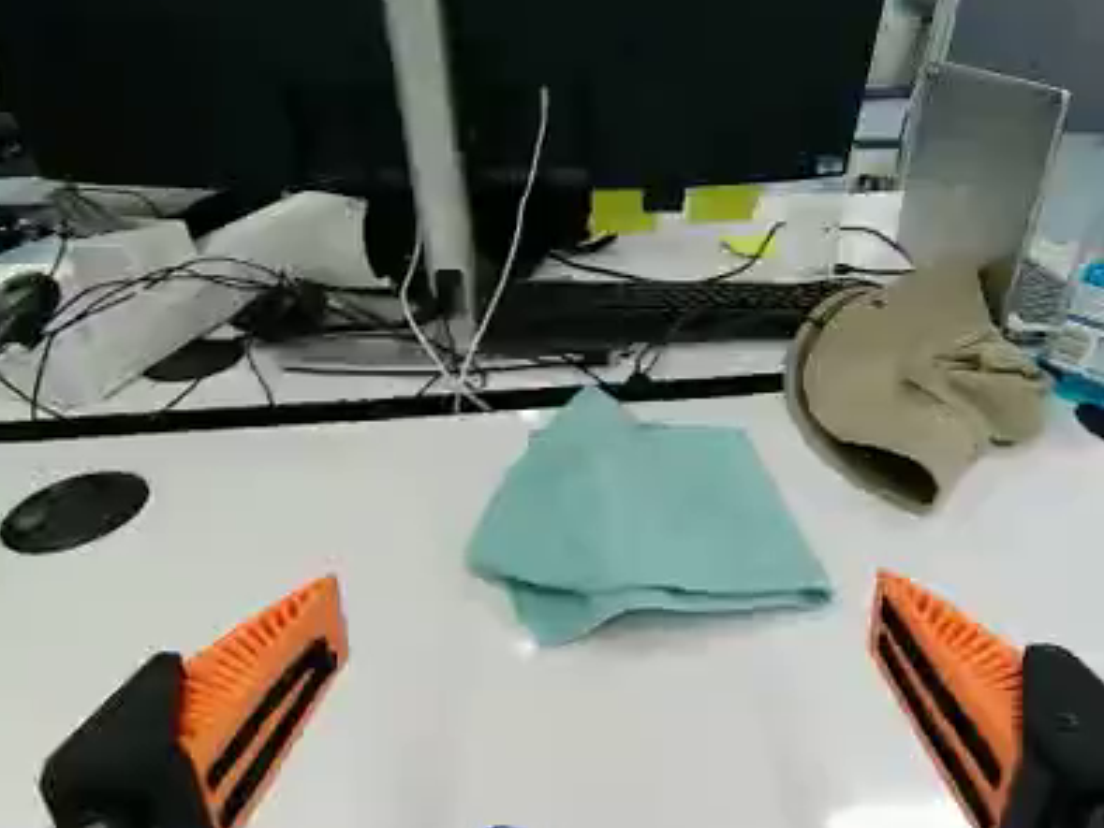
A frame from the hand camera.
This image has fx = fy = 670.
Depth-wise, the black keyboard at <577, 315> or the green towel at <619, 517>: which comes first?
The green towel

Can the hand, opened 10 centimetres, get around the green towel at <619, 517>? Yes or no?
No

